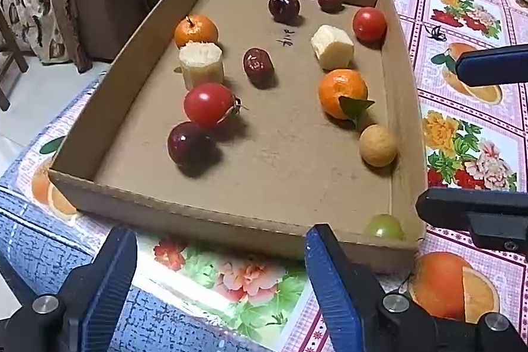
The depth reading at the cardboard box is 0.22 meters.
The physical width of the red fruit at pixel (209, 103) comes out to 0.03 meters.
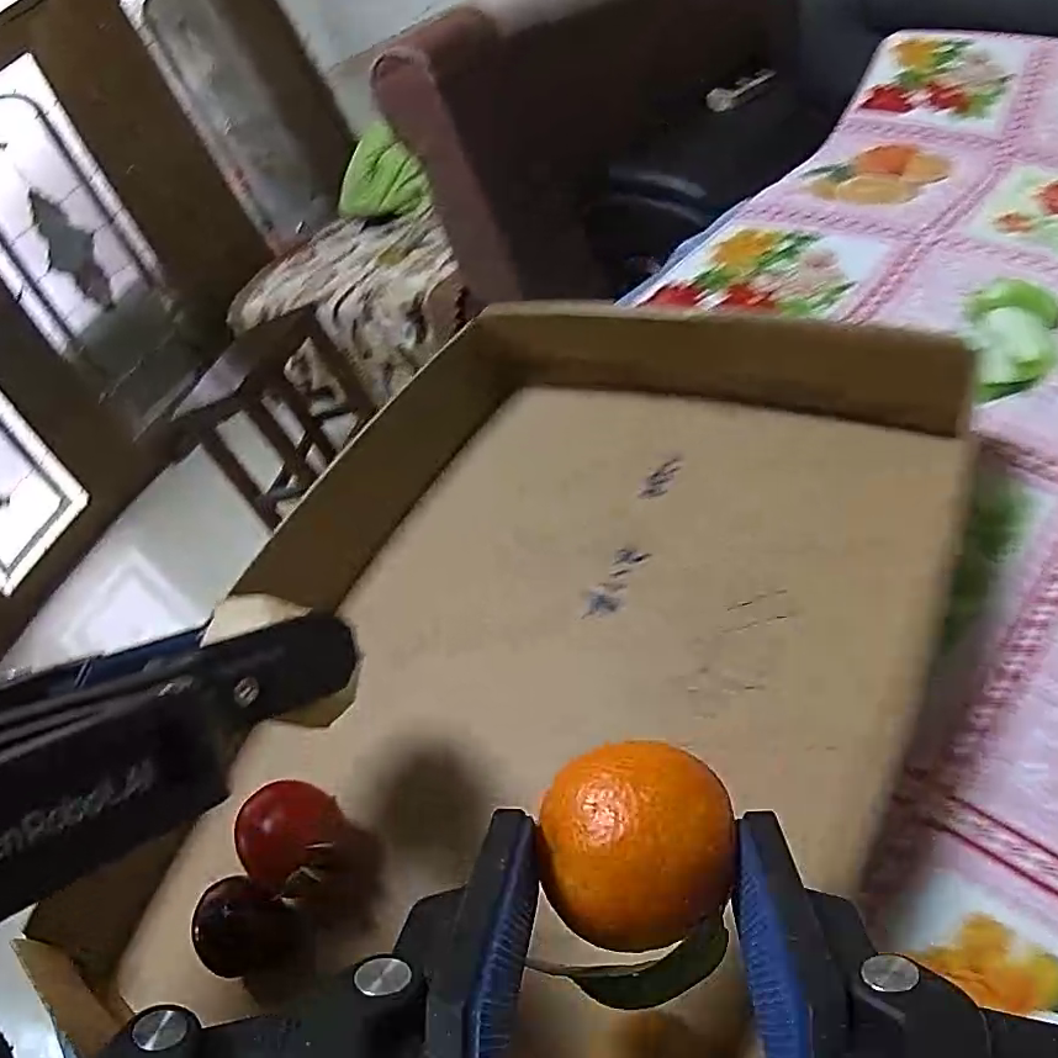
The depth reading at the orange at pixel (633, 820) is 0.11 meters.
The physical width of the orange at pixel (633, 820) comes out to 0.03 meters.
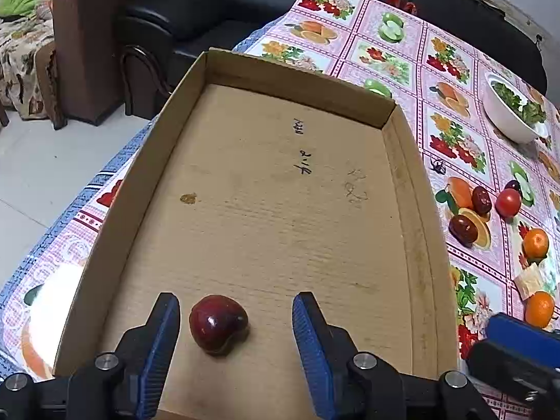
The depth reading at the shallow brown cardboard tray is 0.22 meters.
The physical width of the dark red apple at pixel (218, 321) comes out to 0.03 meters.
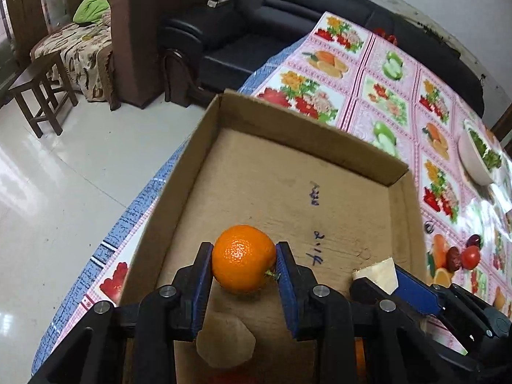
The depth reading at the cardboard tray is 0.19 meters.
